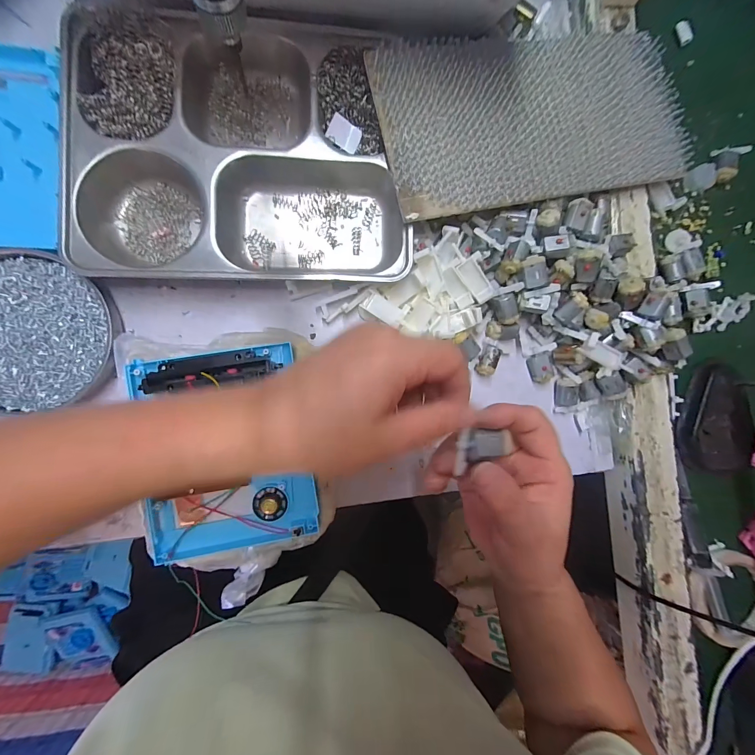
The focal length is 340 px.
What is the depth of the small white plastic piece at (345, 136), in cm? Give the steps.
Opposite edges: (328, 124), (359, 147)
Physical size ≈ 3.4 cm
Size in the image = √((359 − 328)² + (147 − 124)²) = 39 px
Depth = focal length × physical size ÷ size in the image = 340 × 3.4 ÷ 39 = 29.6 cm
